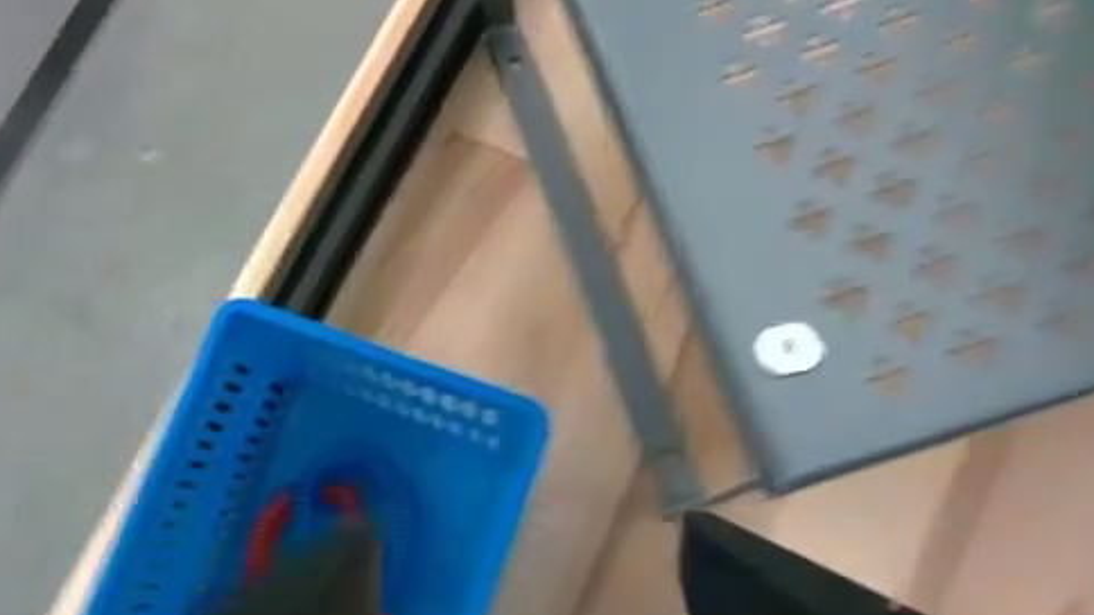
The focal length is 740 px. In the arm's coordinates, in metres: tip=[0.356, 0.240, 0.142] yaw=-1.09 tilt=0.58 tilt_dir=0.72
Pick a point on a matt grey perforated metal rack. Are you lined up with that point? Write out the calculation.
Matt grey perforated metal rack: pixel (916, 202)
Spot straight below the gripper: (566, 558)
Offset right in the image ≈ 0.065 m
Offset up in the image ≈ 0.057 m
Image right, in the arm's axes = (cos(yaw), sin(yaw)) = (cos(-1.09), sin(-1.09)) = (0.462, -0.887)
Image up, in the arm's axes = (-sin(yaw), cos(yaw)) = (0.887, 0.462)
Move = offset right × image right + offset up × image up = 0.065 × (0.462, -0.887) + 0.057 × (0.887, 0.462) = (0.081, -0.031) m
Target = tip + move = (0.356, 0.240) + (0.081, -0.031) = (0.437, 0.209) m
Distance to move = √(0.081² + (-0.031)²) = 0.087 m
Lined up (within 0.02 m)? 0.087 ≥ 0.02, so no
